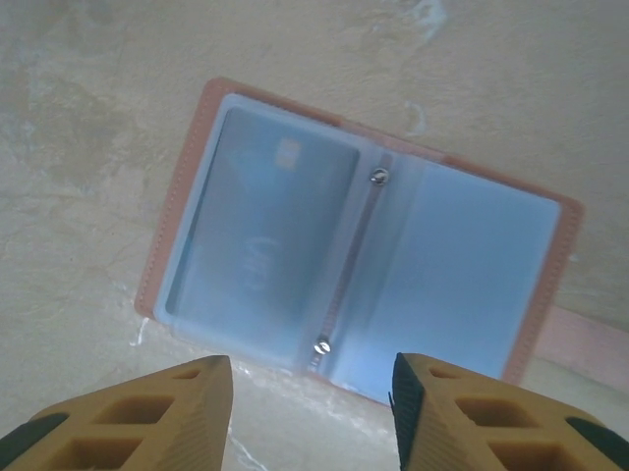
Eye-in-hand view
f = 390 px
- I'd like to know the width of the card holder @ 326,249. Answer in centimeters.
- It measures about 10.3 cm.
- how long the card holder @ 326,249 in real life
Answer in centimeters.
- around 16.3 cm
